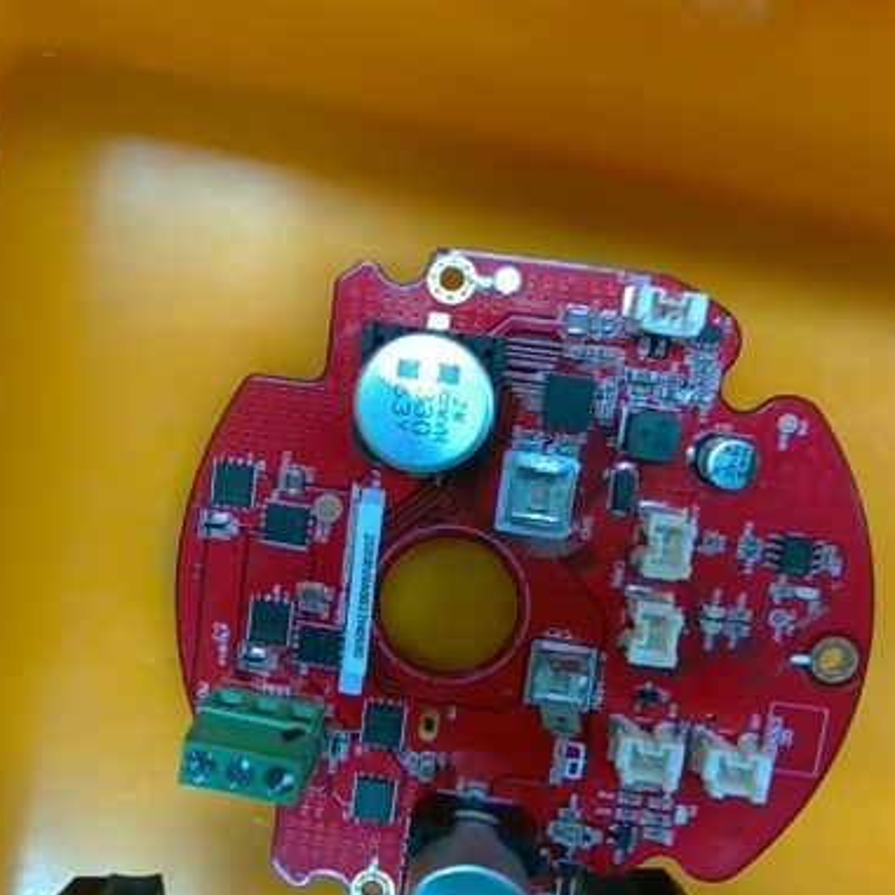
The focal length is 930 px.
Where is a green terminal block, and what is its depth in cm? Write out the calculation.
Position in the image: (259, 748)
Endpoints: (191, 730), (316, 756)
Size in pixels = sqrt((316 - 191)^2 + (756 - 730)^2) = 128 px
Physical size: about 1.6 cm
Distance = focal length * physical size / size in pixels = 930 * 1.6 / 128 = 11.6 cm
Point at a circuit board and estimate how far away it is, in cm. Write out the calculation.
Position in the image: (691, 626)
Endpoints: (178, 610), (864, 536)
Size in pixels = sqrt((864 - 178)^2 + (610 - 536)^2) = 690 px
Physical size: about 9.0 cm
Distance = focal length * physical size / size in pixels = 930 * 9.0 / 690 = 12.1 cm
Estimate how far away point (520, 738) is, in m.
0.124
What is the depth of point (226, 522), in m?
0.124
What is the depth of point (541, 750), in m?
0.124
